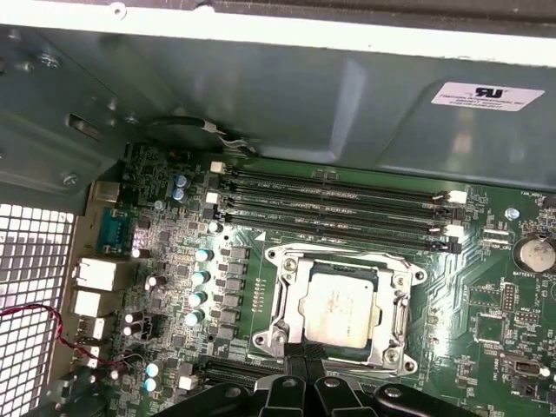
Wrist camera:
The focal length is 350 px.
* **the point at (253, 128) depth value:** 19.2 cm
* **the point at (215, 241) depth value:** 23.1 cm
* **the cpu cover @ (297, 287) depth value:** 21.6 cm
